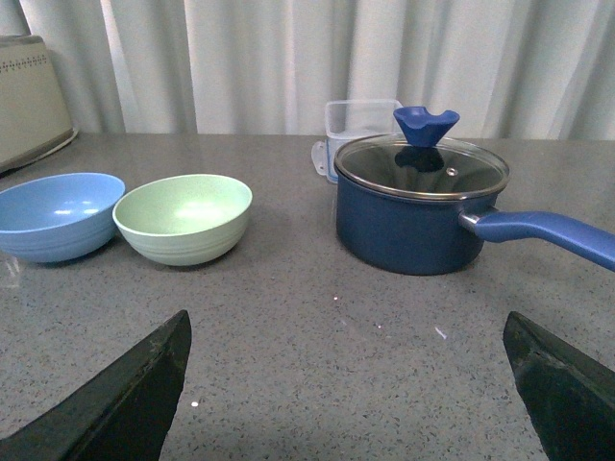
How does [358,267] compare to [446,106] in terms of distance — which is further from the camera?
[446,106]

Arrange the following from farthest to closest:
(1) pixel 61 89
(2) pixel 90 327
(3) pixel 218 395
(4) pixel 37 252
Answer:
(1) pixel 61 89 → (4) pixel 37 252 → (2) pixel 90 327 → (3) pixel 218 395

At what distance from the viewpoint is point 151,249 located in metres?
0.332

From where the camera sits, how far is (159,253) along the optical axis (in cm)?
33.4

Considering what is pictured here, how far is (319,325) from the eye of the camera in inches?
12.10

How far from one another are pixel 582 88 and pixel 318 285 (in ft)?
2.323

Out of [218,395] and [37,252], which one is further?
[37,252]

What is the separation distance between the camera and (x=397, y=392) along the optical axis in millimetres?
253

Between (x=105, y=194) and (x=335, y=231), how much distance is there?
0.265 m

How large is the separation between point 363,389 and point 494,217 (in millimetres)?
169

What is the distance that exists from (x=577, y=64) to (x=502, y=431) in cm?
70.3

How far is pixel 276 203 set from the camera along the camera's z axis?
0.499 metres

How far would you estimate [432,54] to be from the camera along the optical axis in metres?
0.699

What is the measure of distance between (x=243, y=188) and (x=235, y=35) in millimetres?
432

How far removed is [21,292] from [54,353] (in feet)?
0.330

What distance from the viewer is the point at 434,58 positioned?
0.699m

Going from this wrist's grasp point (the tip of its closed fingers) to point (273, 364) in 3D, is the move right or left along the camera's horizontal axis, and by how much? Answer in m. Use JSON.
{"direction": "left", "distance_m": 0.033}

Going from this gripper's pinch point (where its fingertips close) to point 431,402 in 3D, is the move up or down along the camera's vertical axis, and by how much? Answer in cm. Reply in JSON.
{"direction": "down", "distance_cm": 8.6}

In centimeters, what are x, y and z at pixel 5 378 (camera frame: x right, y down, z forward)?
(-21.1, 10.0, 26.4)

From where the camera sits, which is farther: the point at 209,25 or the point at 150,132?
the point at 150,132

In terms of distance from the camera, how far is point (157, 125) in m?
0.760

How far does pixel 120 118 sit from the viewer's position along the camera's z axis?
2.523 ft

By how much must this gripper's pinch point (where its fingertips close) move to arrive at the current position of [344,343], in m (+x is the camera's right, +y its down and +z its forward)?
(0.020, 0.060, 0.191)

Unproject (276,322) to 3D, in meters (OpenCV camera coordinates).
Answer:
(-0.026, 0.071, 0.311)

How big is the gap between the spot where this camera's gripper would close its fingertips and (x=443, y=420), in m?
0.181

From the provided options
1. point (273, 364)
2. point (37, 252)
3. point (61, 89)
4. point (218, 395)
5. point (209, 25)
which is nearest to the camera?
point (218, 395)

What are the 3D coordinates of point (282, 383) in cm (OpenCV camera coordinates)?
(-1.7, 10.1, 26.0)
